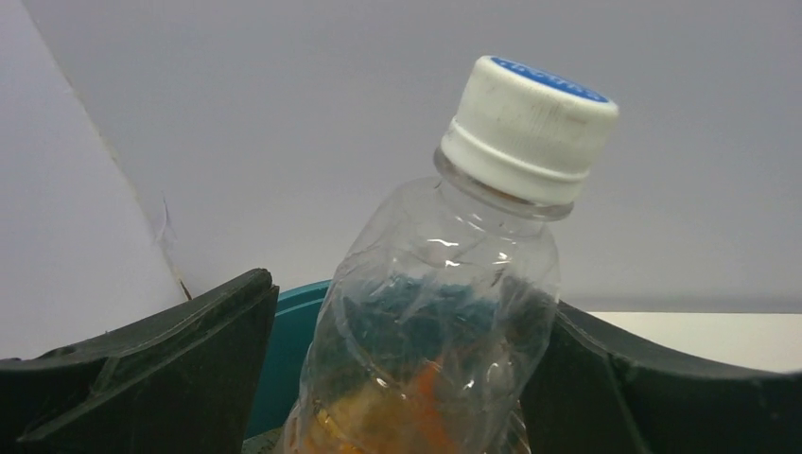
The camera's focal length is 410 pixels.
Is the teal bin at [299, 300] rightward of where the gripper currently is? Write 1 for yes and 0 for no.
0

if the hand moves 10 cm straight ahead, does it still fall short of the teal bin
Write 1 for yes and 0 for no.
0

